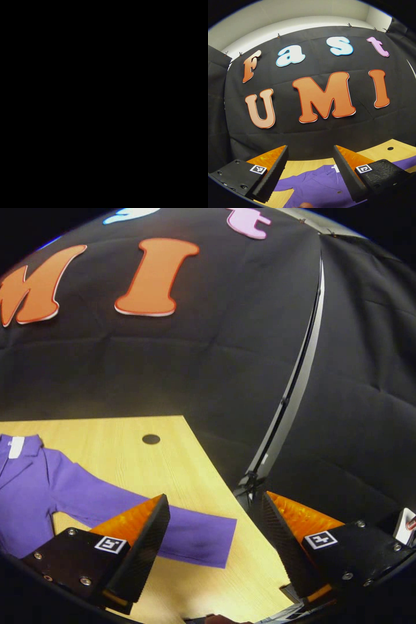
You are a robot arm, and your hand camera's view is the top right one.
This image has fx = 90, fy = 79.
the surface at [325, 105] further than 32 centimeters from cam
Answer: yes
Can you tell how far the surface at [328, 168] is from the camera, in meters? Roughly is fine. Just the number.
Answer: 0.48
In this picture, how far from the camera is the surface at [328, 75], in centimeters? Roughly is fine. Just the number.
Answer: 59
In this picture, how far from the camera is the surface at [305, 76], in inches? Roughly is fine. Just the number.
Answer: 24
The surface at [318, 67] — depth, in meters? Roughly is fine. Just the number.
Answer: 0.59
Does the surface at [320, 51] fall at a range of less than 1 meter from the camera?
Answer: yes
